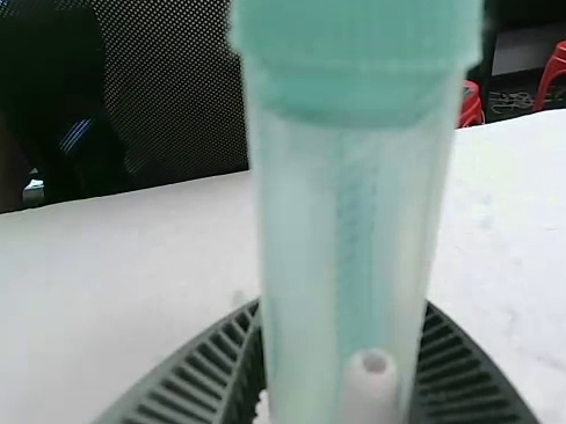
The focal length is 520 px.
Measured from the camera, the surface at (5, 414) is 282 mm away.
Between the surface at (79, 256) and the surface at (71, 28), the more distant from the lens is the surface at (71, 28).
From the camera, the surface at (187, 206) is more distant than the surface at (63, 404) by 142 mm.
